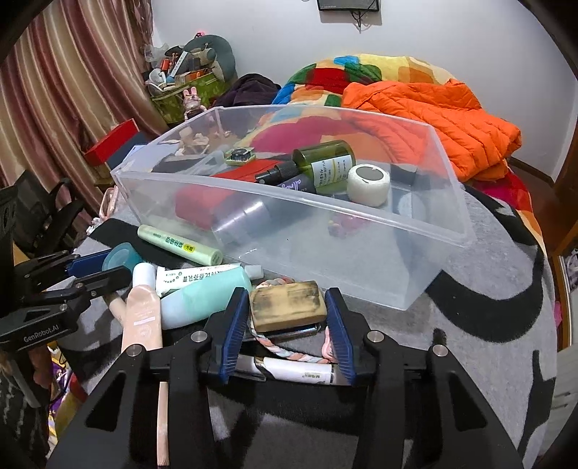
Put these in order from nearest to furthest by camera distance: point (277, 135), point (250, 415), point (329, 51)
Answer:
point (250, 415)
point (277, 135)
point (329, 51)

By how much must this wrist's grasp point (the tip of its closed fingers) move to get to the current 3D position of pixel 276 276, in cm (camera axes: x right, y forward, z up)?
(-0.7, 2.4, 1.1)

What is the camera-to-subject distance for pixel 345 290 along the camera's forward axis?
13.6 cm

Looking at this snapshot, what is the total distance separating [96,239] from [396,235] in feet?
1.02

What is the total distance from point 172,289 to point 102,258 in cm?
9.6

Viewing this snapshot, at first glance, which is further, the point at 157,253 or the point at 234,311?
the point at 157,253

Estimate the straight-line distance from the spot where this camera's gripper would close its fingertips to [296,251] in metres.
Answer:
0.03

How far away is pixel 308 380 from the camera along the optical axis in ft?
0.32

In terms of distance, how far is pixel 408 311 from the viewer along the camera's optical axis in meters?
0.12

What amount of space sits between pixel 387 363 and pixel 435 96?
625mm

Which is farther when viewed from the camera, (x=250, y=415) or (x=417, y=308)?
(x=417, y=308)

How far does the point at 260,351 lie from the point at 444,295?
5.12 inches

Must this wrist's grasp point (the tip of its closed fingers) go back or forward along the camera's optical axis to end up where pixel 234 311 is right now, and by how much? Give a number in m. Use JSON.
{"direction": "back", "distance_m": 0.036}

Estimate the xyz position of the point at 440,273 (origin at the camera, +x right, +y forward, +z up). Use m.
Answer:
(0.117, 0.136, -0.026)

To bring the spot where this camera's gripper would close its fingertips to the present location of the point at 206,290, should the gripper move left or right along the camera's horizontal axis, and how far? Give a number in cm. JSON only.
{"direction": "left", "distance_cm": 4.9}

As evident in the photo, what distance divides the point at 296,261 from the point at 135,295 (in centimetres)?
11.4

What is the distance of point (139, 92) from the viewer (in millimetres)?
1221

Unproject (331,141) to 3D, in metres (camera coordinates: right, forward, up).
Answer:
(0.046, 0.200, 0.096)

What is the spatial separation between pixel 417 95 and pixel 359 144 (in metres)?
0.41

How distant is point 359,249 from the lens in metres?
0.10

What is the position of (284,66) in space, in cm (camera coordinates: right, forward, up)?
(0.0, 134.9, 133.7)

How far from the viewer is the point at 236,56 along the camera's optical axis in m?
1.32

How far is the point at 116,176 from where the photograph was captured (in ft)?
0.50

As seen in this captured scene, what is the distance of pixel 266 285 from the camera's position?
13.4 cm

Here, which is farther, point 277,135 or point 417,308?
point 277,135

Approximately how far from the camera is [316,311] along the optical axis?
4.29 inches

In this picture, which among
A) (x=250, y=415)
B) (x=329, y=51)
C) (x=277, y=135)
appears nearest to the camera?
(x=250, y=415)
